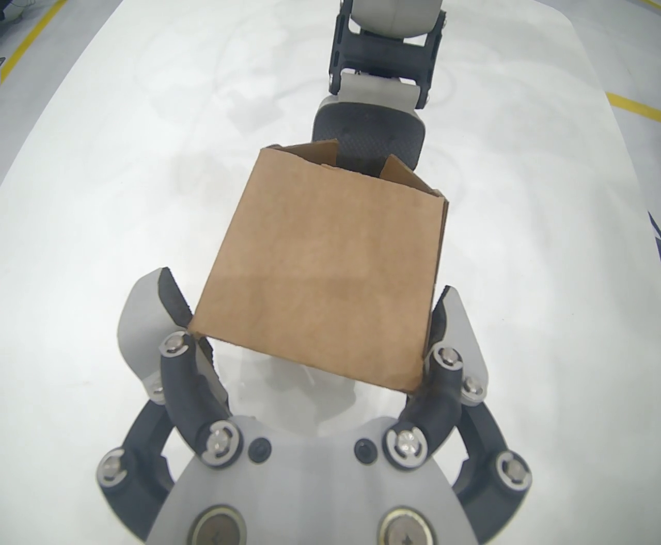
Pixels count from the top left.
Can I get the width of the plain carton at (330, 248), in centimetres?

approximately 8.1cm

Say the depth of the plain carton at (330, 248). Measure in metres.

approximately 0.091m

